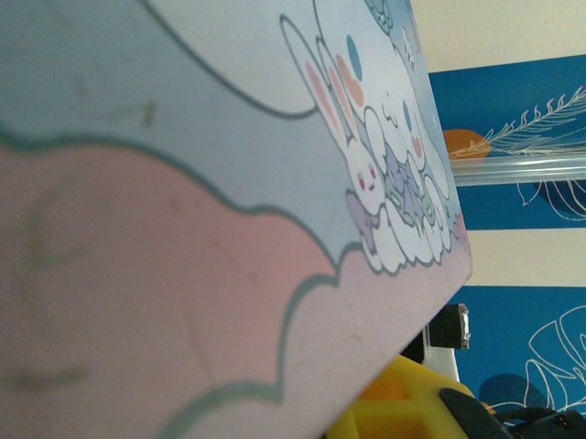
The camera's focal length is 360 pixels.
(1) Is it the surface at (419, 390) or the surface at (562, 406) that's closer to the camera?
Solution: surface at (419, 390)
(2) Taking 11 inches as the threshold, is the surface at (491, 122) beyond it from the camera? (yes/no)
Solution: Yes
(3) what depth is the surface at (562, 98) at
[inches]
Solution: 21.7
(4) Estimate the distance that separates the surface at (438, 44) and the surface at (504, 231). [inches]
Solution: 16.2
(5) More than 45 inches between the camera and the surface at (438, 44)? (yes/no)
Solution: No
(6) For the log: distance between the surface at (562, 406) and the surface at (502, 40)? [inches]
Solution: 22.9
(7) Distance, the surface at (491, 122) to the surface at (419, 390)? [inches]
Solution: 26.2
